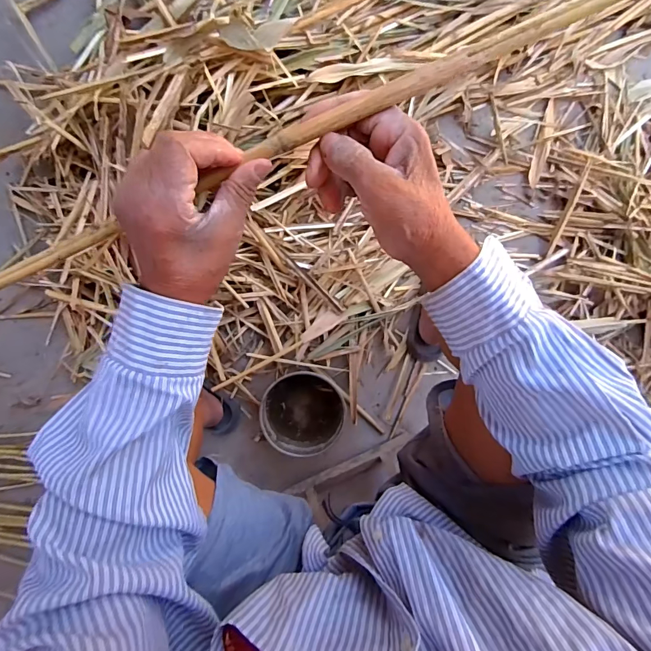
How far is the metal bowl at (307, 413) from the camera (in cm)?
79.9
